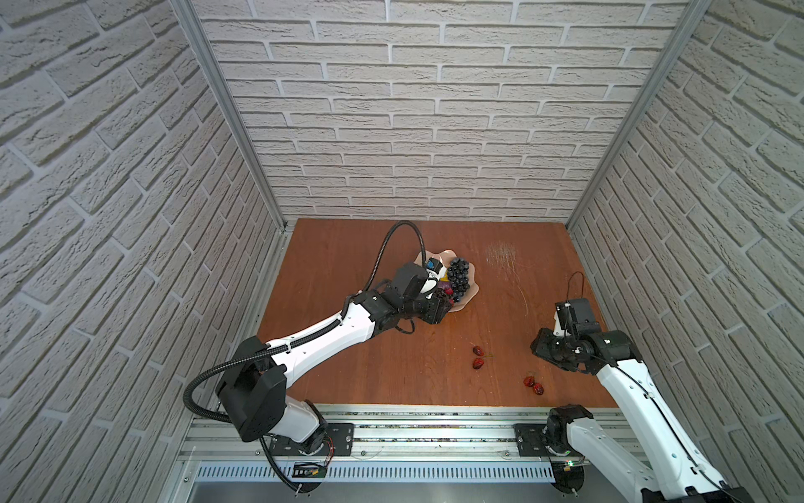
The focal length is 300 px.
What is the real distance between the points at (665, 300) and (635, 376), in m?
0.456
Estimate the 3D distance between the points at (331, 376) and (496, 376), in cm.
46.6
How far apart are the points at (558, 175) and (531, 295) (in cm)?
46.1
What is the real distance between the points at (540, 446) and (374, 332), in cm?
53.0
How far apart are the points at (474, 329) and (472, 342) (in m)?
0.049
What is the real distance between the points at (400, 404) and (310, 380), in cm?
25.7
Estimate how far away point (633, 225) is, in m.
0.933
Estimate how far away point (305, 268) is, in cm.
110.5
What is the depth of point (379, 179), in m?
1.132
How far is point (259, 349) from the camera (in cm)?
44.2
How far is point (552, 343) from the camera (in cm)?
69.3
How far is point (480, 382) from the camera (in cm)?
85.4
